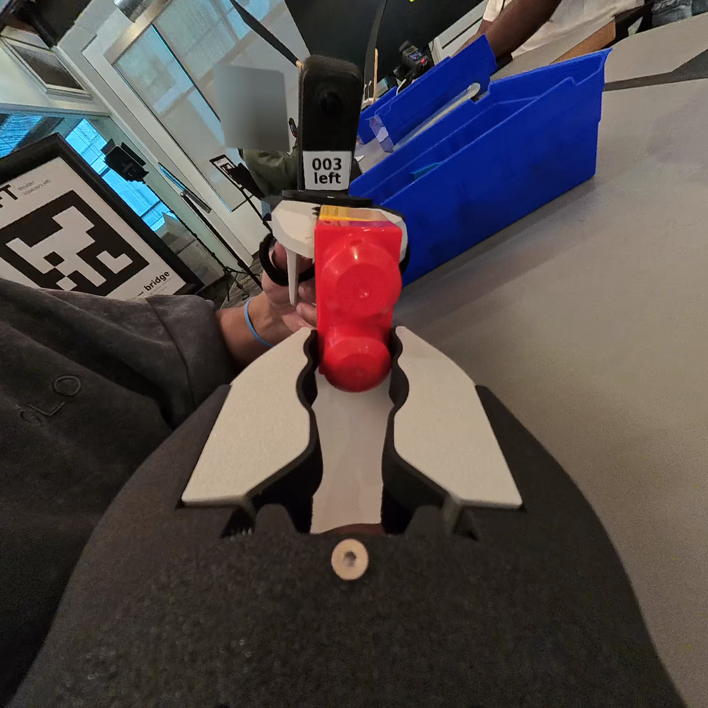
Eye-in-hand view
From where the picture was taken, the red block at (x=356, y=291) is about 4.1 inches away.
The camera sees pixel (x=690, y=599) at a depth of 4.3 inches.
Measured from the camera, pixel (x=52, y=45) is 129.5 inches away.
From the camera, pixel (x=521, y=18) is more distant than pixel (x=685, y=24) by 13.8 inches.
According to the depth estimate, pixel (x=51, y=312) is 12.5 inches from the camera.
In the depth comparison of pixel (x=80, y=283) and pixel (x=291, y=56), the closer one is pixel (x=80, y=283).
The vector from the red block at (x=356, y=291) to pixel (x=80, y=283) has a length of 25.4 inches.
